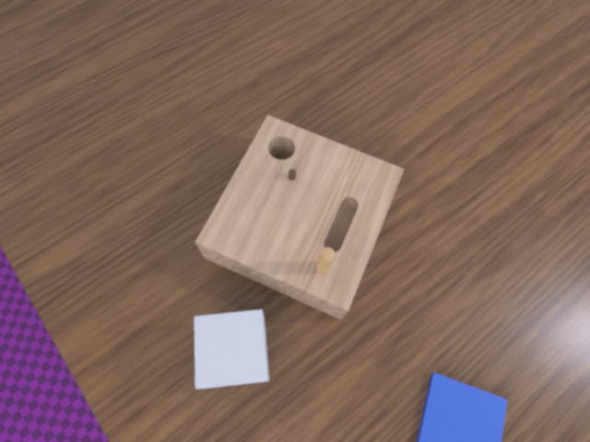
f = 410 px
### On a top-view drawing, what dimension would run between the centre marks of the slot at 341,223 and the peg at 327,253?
43 mm

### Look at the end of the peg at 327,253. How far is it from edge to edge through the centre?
10 mm

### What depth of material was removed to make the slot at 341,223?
18 mm

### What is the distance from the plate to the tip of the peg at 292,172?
9 mm

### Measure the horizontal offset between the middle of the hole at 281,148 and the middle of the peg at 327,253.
119 mm

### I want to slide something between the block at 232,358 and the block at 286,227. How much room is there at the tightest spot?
28 mm

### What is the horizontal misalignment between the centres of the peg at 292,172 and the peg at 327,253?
88 mm

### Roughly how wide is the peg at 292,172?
7 mm

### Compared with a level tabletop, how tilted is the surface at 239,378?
0 deg

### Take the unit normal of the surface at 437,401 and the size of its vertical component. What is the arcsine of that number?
90 deg

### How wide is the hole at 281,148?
25 mm

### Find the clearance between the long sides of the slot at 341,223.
15 mm

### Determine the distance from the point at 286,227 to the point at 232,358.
114 mm

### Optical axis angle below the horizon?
68 deg

